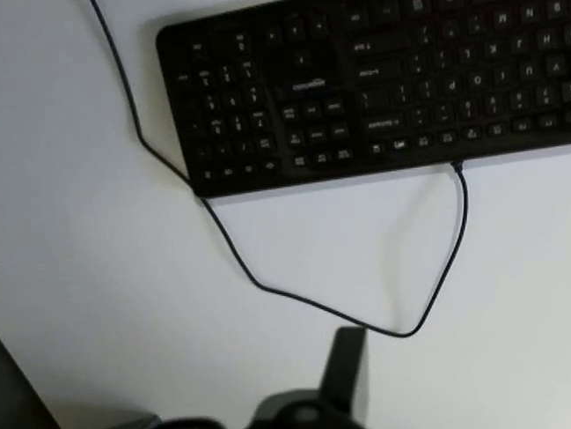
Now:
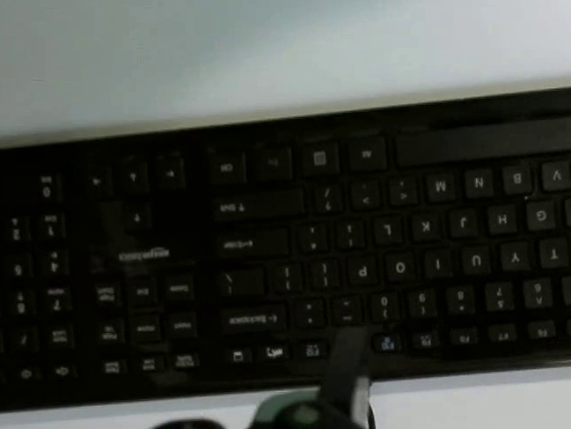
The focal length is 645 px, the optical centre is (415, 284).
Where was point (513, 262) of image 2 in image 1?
[555, 70]
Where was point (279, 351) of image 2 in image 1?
[402, 143]
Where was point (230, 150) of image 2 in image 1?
[356, 3]
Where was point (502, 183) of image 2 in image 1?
[546, 11]
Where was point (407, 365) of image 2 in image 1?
[484, 146]
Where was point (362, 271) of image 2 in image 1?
[451, 85]
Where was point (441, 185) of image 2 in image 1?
[503, 17]
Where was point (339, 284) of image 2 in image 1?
[437, 95]
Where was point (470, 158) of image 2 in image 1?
out of view
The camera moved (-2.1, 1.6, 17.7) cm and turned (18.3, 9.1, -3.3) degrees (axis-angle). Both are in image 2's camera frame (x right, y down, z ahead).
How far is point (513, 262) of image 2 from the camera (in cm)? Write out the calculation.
Same point in image 1: (555, 70)
Lens distortion: small
Without the rotation = (555, 70) rotated by (-18.3, -9.1, 3.3) degrees = (451, 291)
Disparity in x = 451 - 513 = -62 px
Pixels from centre = 451 - 415 = 36 px
Depth = (focal length * move right - pixels from centre * move ahead) / disparity = (645 * (-2.1) - 36 * 17.7) / (-62) = (-1354.5 - 637.2) / (-62) = -1991.7 / (-62) = 32.1 cm
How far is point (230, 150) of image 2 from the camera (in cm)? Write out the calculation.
Same point in image 1: (356, 3)
Lens distortion: small
Without the rotation = (356, 3) rotated by (-18.3, -9.1, 3.3) degrees = (269, 216)
Disparity in y = 216 - 150 = 66 px
Pixels from centre = 216 - 284 = -68 px
Depth = (focal length * move down - pixels from centre * move ahead) / disparity = (645 * 1.6 - (-68) * 17.7) / 66 = (1032 - (-1203.6)) / 66 = 2235.6 / 66 = 33.9 cm
